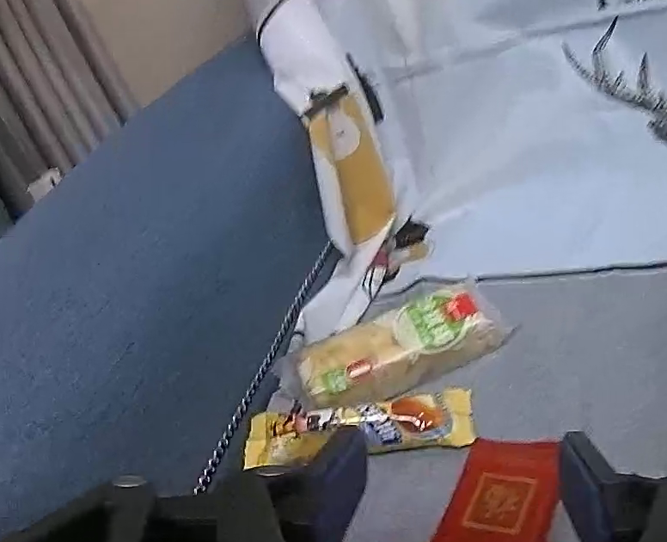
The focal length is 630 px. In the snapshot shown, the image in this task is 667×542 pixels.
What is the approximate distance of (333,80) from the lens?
44.6 cm

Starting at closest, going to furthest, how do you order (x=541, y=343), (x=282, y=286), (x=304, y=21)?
(x=541, y=343) < (x=282, y=286) < (x=304, y=21)

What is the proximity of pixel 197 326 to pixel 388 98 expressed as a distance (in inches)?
10.63

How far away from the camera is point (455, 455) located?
30.0 cm

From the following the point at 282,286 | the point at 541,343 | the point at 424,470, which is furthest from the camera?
the point at 282,286

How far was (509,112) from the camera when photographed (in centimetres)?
46.4

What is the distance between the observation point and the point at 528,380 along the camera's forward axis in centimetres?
31.5

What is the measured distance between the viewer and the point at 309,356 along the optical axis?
1.178ft

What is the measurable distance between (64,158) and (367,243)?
553mm

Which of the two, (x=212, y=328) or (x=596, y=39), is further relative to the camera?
(x=596, y=39)

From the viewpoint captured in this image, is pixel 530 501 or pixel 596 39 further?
pixel 596 39

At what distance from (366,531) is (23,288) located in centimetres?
20.8

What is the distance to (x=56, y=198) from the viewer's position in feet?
1.288

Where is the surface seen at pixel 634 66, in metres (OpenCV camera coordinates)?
(0.212, -0.151, 0.412)

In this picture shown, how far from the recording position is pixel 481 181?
0.478 metres

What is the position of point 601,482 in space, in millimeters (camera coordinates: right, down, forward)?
(41, 33, 91)

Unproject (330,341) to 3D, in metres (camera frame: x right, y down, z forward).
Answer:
(-0.002, 0.040, 0.362)

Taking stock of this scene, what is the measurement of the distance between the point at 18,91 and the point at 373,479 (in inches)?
28.21

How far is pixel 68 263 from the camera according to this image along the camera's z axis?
0.317 metres

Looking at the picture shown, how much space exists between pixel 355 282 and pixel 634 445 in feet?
0.774

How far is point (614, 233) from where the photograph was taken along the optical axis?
1.224 ft

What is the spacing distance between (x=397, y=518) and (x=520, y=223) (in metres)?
0.228

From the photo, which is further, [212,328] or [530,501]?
[212,328]
